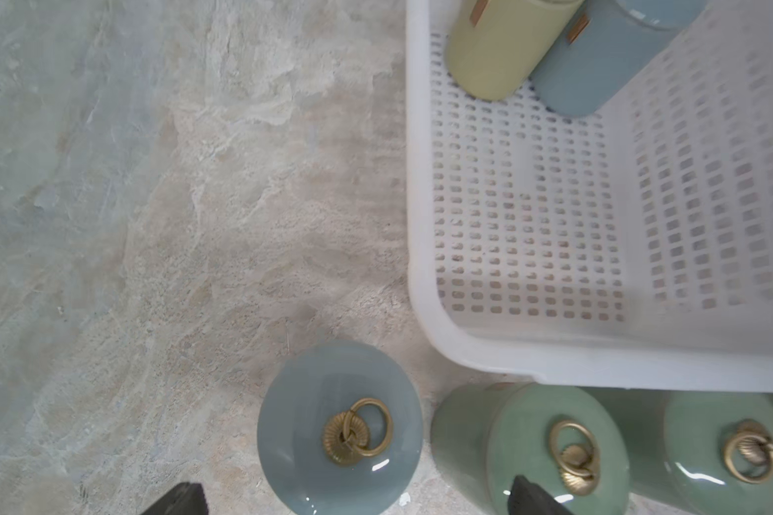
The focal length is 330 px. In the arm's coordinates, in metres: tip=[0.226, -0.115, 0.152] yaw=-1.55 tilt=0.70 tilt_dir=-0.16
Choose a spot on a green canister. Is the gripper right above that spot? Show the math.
Green canister: at (538, 433)
Spot straight below the gripper: (344, 456)
Offset right in the image ≈ 0.096 m
Offset up in the image ≈ 0.005 m
Image right, in the arm's axes = (cos(yaw), sin(yaw)) = (cos(-1.55), sin(-1.55)) = (0.021, -1.000)
Image up, in the arm's axes = (-sin(yaw), cos(yaw)) = (1.000, 0.021)
Move = offset right * image right + offset up * image up = 0.096 * (0.021, -1.000) + 0.005 * (1.000, 0.021) = (0.007, -0.096) m
New position = tip + move = (0.226, -0.115) + (0.007, -0.096) = (0.233, -0.211) m
Distance to move = sqrt(0.007^2 + (-0.096)^2) = 0.096 m
Lined up (within 0.02 m)? 0.096 >= 0.02, so no
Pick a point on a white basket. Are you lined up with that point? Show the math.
White basket: at (628, 247)
Spot straight below the gripper: (344, 456)
Offset right in the image ≈ 0.257 m
Offset up in the image ≈ 0.135 m
Image right, in the arm's axes = (cos(yaw), sin(yaw)) = (cos(-1.55), sin(-1.55)) = (0.021, -1.000)
Image up, in the arm's axes = (-sin(yaw), cos(yaw)) = (1.000, 0.021)
Move = offset right * image right + offset up * image up = 0.257 * (0.021, -1.000) + 0.135 * (1.000, 0.021) = (0.140, -0.254) m
New position = tip + move = (0.226, -0.115) + (0.140, -0.254) = (0.366, -0.369) m
Distance to move = sqrt(0.140^2 + (-0.254)^2) = 0.290 m
Lined up (within 0.02 m)? 0.290 >= 0.02, so no
